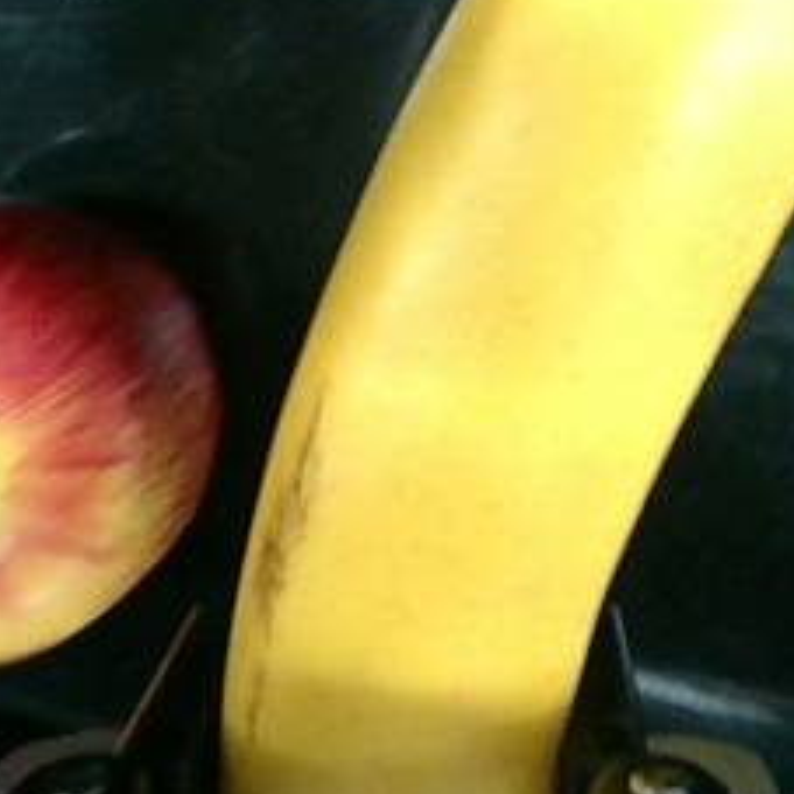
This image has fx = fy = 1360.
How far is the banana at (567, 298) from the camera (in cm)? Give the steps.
True span ≈ 3.3 cm
Endpoints: (355, 216), (717, 356)
Span in pixels = √((717 - 355)² + (356 - 216)²) = 388 px
Distance from the camera = focal length × true span / span in pixels = 1360 × 3.3 / 388 = 11.6 cm
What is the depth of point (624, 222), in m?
0.107
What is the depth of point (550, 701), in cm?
11.8
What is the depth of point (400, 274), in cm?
11.0
